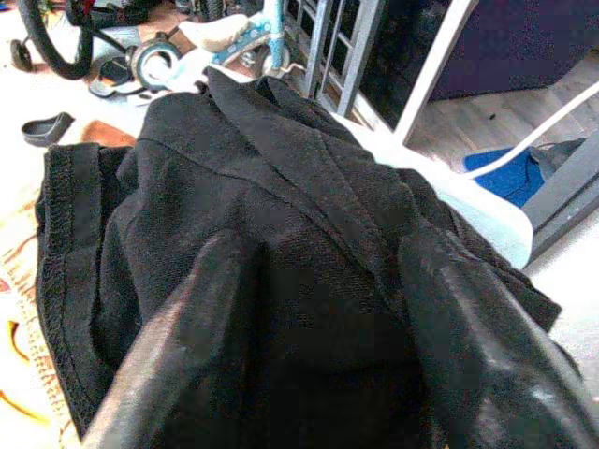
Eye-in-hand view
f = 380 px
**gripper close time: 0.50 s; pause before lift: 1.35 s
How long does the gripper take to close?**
The gripper takes 0.50 s to close.

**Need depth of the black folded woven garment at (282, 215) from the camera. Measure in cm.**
10 centimeters

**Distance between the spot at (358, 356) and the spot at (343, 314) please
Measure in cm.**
1 centimeter

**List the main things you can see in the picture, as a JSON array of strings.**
["black garment", "gripper fingers", "white surface", "small bike", "dark shoe", "grey metal frame", "white cable", "blue item on the floor"]

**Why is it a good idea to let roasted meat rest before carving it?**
Resting helps the meat keep more of its juices when it is cut.

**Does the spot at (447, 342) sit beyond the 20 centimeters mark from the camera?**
no

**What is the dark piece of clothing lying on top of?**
It is lying on a white surface with rounded edges.

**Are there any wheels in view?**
Yes, near the top left.

